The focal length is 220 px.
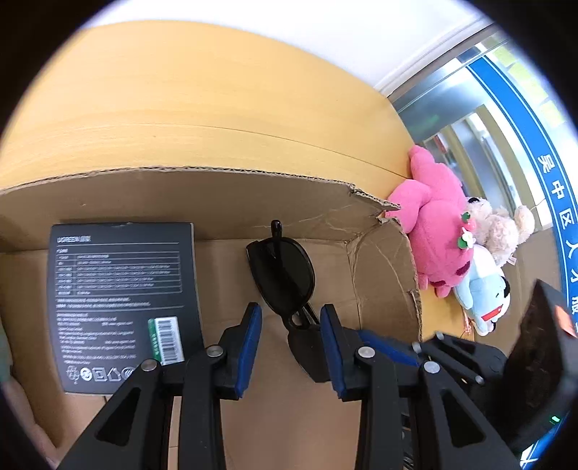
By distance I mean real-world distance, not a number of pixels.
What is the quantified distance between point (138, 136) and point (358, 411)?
0.376 meters

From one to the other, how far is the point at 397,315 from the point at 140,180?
0.742 ft

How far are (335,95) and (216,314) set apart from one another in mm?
453

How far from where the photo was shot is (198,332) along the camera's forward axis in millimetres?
112

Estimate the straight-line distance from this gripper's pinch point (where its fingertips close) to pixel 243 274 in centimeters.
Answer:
6.2

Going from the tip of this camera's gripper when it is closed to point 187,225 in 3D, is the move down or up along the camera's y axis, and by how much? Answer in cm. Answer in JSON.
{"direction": "up", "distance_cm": 5.0}

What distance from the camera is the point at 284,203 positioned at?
0.493 feet

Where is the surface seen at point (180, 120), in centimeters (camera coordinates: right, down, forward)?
(-11.9, -14.0, 18.7)

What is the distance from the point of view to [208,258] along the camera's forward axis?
6.53 inches

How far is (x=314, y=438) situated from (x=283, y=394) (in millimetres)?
70

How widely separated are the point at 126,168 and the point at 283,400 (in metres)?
0.203

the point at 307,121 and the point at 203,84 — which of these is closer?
the point at 203,84

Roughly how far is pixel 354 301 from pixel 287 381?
0.363 feet

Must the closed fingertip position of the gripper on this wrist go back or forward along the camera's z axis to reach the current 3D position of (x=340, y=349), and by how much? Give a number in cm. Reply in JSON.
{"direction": "back", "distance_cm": 5.2}

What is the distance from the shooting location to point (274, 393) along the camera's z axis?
6.32 inches

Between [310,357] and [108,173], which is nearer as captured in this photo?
[108,173]

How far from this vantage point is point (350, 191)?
0.506 ft

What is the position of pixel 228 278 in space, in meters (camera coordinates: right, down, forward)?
(-0.049, 0.023, 0.170)

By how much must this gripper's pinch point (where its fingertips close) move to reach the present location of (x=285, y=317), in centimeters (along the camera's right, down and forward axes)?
(-0.4, 1.7, 3.7)

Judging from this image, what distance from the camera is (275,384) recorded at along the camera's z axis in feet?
0.536

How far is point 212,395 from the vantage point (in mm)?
58

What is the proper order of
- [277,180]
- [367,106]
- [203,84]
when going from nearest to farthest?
[277,180]
[203,84]
[367,106]

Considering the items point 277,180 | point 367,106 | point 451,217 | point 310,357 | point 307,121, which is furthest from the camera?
point 367,106

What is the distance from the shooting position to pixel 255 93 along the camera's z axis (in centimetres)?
25.5

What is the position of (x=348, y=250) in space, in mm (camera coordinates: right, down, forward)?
(64, 0, 243)

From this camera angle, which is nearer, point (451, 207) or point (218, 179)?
point (218, 179)

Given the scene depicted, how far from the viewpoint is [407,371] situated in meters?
0.066
